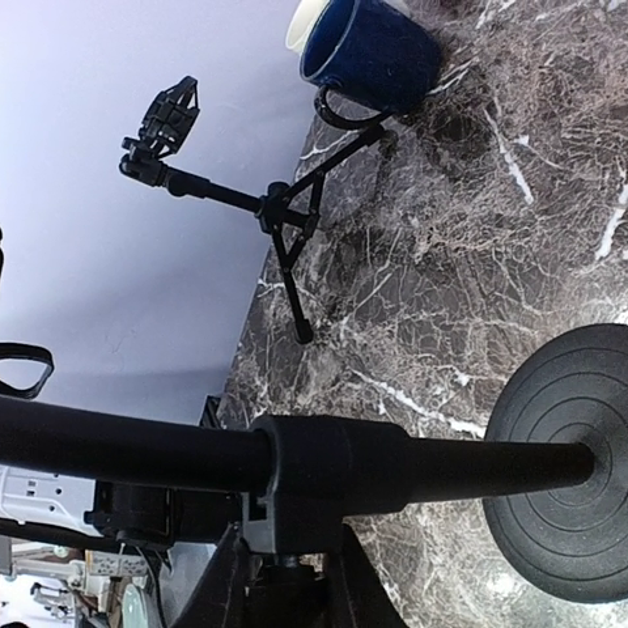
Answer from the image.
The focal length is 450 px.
Query: Suppose you drive the end effector forward by 30 centimeters. Would you still come up short of the small tripod located at (x=170, y=118)? (Y/N)
Result: Y
Query: Forward distance along the gripper's pointing direction, fingertips to the blue mug, in centimetres?
Result: 26.9 centimeters
Query: To line the hand up with the small tripod located at (x=170, y=118), how far left or right, and how far up or down, in centimetres?
Result: left 11.0 centimeters, then up 8.8 centimeters
Query: How far is the blue mug displaced sideways from the gripper fingers, in centimetres?
Result: right 5.6 centimeters
Query: Where is the blue mug vertically relative to where my hand is pointing, in the wrist camera image, in centimetres?
Result: up 13.5 centimeters
